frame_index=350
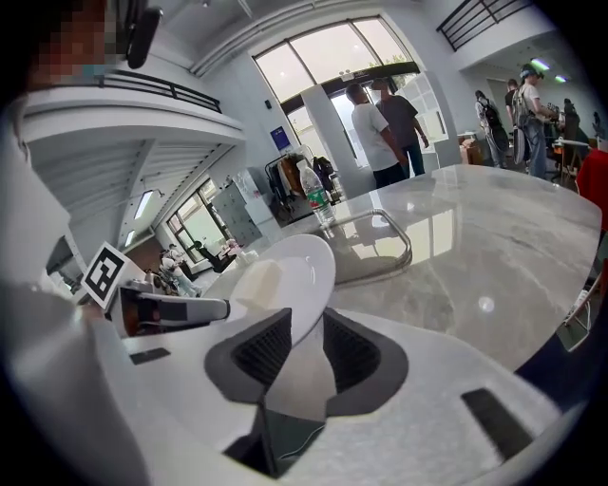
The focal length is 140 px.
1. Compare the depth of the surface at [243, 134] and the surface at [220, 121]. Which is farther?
The surface at [243, 134] lies farther out.
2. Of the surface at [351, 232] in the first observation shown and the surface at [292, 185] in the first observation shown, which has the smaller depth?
Closer: the surface at [351, 232] in the first observation shown
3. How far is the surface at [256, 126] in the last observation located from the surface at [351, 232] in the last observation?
Best guess: 3.53 meters.
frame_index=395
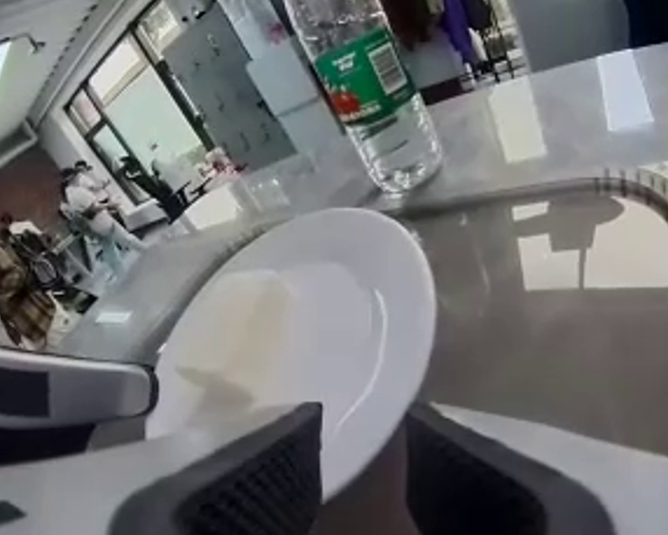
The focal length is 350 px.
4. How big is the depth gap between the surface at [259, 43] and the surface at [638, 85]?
2.22 meters farther.
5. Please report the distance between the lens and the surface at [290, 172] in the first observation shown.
2.59 meters.
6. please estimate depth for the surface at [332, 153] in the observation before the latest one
Maybe 1.56 meters.
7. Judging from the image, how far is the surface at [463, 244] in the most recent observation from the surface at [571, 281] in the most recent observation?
Around 0.07 meters.
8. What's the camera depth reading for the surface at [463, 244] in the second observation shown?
About 0.19 meters.
